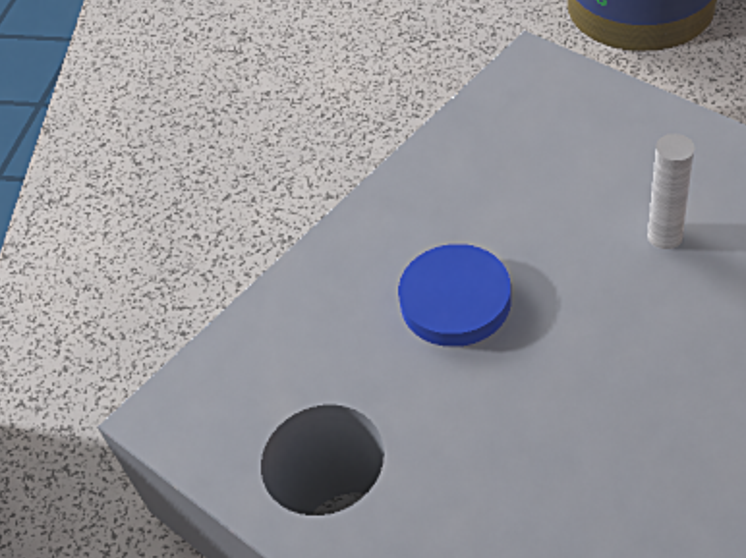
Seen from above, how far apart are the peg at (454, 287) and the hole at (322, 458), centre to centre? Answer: 6.4 centimetres.
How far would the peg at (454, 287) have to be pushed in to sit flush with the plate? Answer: 0.7 centimetres.
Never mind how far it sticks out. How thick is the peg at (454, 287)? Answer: 3.4 centimetres.
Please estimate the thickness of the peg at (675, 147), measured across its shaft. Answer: 1.1 centimetres.
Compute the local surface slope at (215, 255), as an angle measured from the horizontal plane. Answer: 0°.
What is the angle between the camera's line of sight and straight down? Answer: 39°.
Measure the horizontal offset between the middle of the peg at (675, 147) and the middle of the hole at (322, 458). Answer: 12.8 centimetres.
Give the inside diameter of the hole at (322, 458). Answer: 3.4 centimetres.
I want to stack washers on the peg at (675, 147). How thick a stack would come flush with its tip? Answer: 4.0 centimetres.
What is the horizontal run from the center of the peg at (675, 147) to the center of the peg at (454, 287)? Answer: 7.0 centimetres.
